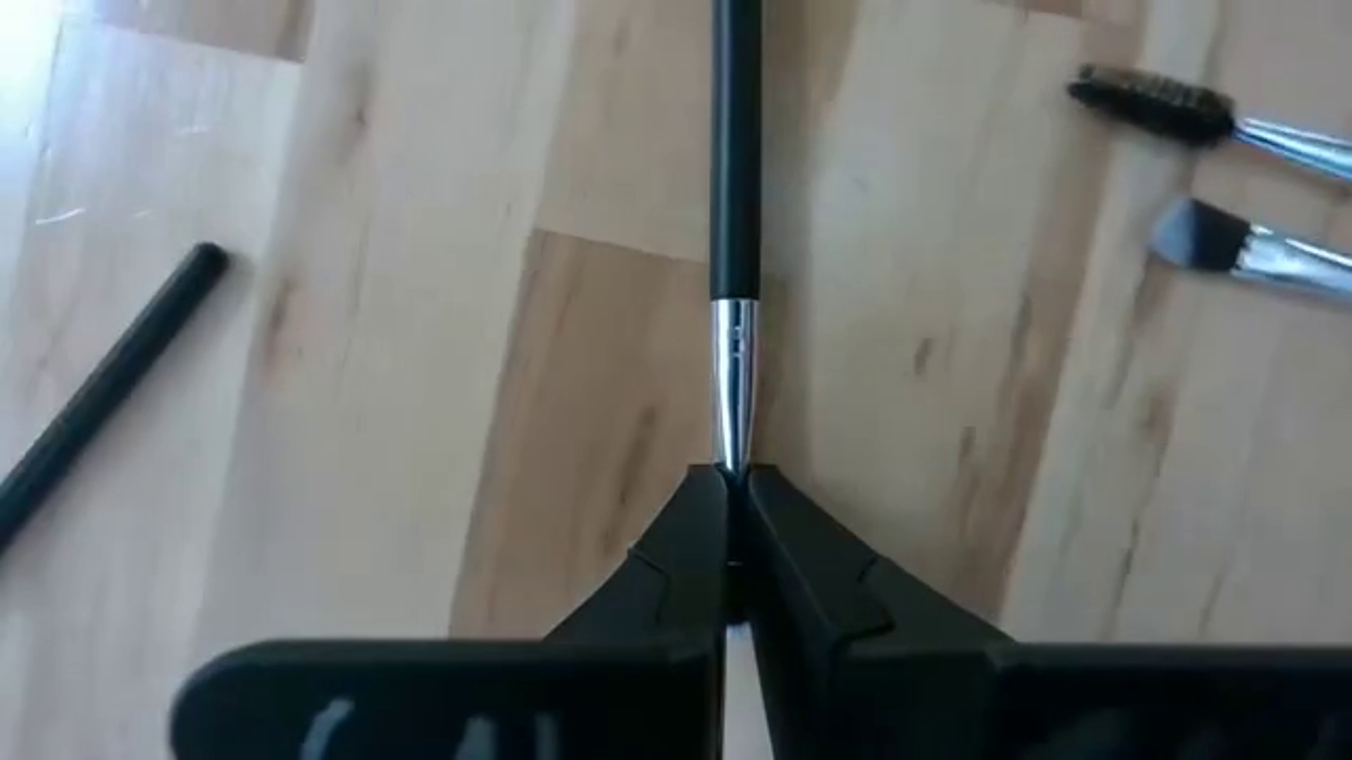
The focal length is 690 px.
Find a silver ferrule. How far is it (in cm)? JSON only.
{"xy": [734, 313], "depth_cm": 9.6}
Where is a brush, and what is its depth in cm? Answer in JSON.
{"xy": [1175, 108], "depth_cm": 9.0}
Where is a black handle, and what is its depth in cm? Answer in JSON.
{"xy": [734, 214], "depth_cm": 9.4}
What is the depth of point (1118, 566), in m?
0.096
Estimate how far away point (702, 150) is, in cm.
9.6
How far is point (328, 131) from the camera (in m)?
0.099
